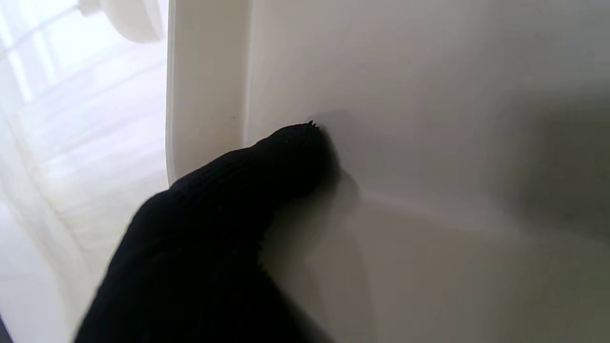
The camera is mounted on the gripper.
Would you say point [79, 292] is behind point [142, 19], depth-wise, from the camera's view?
Yep
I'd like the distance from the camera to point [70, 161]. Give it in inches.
13.4 inches
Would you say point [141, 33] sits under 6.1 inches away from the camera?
Nope
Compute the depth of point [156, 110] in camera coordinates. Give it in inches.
11.4 inches
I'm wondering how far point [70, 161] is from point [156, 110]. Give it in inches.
6.3 inches
